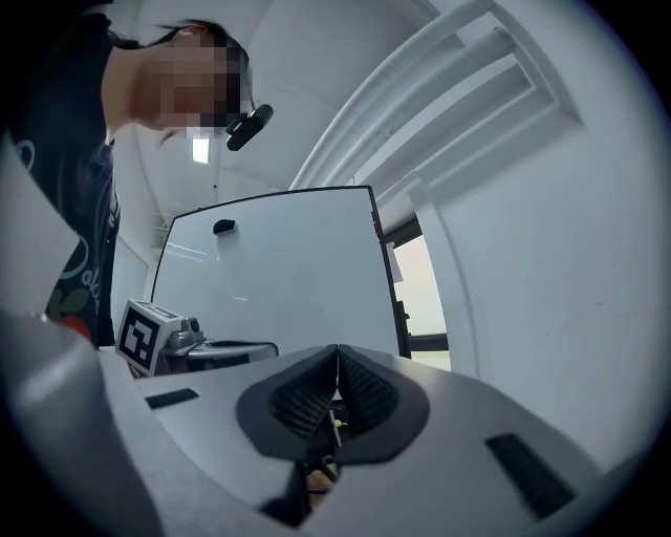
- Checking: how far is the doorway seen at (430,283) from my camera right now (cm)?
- Around 101.4cm.
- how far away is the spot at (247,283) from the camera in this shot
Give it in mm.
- Approximately 571mm.
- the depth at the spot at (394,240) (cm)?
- It's 123.4cm away.
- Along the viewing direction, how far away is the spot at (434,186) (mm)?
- About 746mm.
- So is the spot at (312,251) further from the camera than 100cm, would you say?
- No
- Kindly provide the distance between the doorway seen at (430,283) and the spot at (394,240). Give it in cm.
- It's about 44.0cm.
